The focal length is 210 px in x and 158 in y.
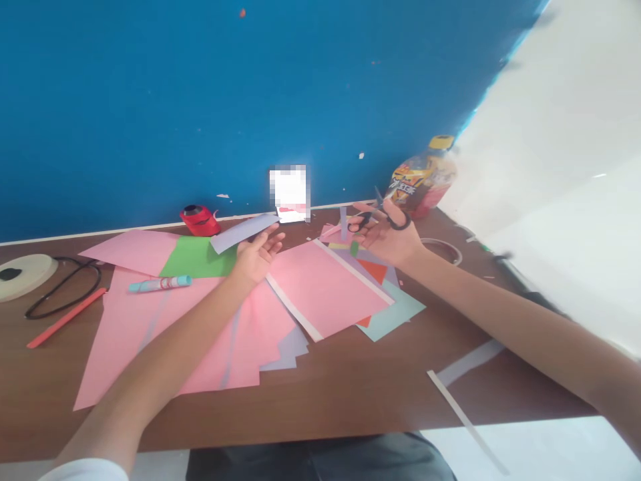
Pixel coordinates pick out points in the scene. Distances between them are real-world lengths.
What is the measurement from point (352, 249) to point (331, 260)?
0.05 metres

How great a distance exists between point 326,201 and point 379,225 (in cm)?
18.6

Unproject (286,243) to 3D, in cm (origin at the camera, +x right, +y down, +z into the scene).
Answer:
(-7.5, 0.9, 45.1)

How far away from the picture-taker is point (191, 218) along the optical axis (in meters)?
0.40

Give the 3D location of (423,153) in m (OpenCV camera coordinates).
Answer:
(0.203, -0.234, 0.472)

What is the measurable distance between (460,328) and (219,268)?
16.02 inches

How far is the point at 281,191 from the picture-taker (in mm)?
440

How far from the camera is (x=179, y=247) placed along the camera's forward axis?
417 mm

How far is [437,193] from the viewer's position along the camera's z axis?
447mm

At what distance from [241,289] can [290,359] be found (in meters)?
0.14

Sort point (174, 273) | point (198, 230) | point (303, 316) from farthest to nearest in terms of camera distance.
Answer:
point (198, 230)
point (174, 273)
point (303, 316)

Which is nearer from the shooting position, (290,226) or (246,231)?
(246,231)

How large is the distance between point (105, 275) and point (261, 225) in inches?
13.93

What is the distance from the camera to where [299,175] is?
0.43 m

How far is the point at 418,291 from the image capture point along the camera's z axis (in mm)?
380

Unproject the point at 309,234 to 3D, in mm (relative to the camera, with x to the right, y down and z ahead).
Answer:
(-27, -18, 476)

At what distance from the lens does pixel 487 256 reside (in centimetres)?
44.8

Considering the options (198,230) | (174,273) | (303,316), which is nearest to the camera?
(303,316)

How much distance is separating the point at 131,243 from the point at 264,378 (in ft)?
1.49

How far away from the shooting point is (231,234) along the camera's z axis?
429 mm

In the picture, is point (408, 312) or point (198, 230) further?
point (198, 230)

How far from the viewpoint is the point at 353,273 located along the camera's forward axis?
403 millimetres

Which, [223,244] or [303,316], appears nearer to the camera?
[303,316]
